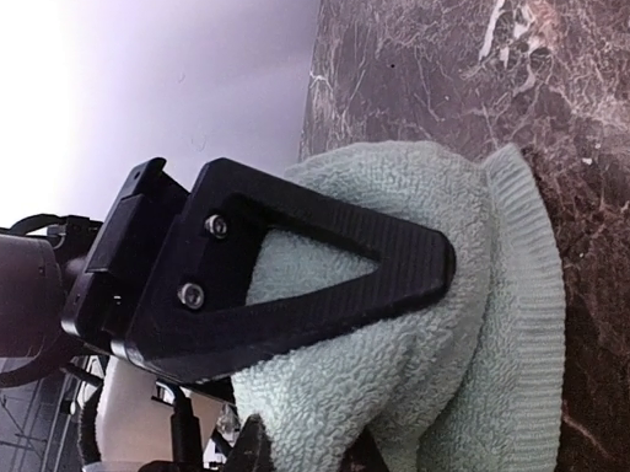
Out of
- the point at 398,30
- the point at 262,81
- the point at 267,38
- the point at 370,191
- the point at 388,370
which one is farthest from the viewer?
the point at 262,81

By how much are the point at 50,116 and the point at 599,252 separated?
2.366ft

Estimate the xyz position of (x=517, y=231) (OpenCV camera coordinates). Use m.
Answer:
(0.057, -0.001, 0.110)

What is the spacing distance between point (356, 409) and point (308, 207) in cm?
5.1

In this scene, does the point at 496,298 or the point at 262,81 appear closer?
the point at 496,298

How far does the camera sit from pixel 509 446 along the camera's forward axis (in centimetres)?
8.9

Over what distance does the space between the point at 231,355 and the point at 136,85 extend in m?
0.595

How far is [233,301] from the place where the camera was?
0.360ft

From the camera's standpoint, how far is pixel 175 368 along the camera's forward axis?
0.097 m

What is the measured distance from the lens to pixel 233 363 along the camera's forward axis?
93 mm

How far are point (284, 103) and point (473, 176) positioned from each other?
0.548 m

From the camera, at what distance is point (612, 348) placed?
0.077 metres

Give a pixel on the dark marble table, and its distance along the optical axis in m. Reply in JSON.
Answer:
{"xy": [608, 107], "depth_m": 0.080}

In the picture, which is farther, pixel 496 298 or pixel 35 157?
pixel 35 157

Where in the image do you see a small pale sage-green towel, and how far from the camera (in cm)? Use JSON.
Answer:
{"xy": [497, 316], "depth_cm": 10.0}

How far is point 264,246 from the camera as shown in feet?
0.380

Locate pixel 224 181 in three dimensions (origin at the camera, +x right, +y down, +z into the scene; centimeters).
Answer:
(-2.6, -1.5, 11.6)

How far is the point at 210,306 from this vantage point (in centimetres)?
10.6

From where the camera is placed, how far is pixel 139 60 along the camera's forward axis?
548mm
